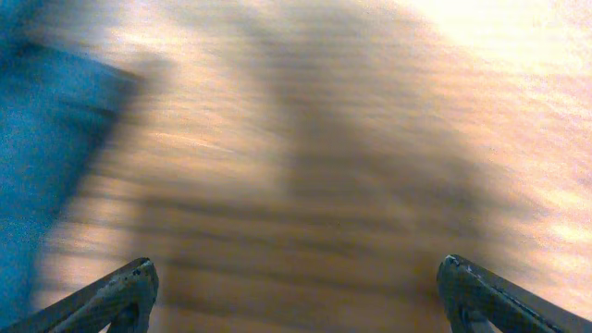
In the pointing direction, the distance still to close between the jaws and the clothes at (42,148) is 36 mm.
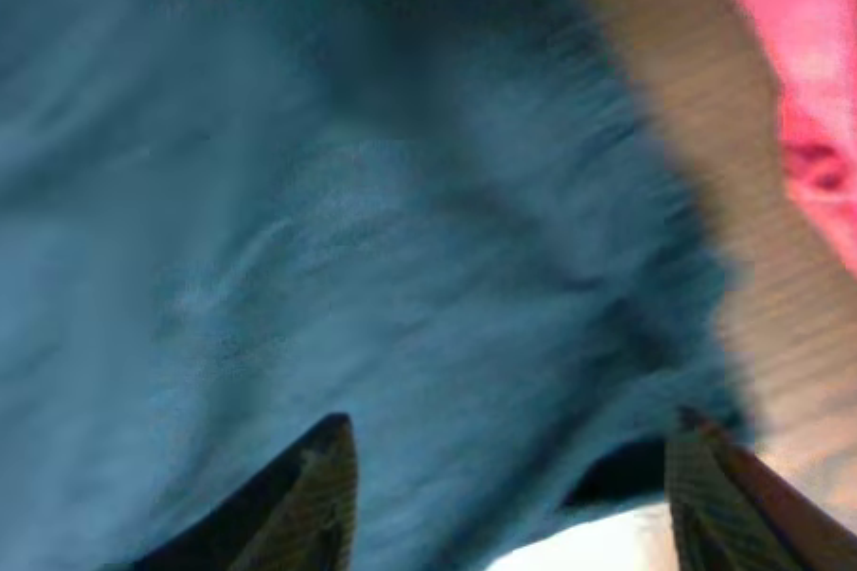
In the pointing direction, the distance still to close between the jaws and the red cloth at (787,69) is 100 mm.
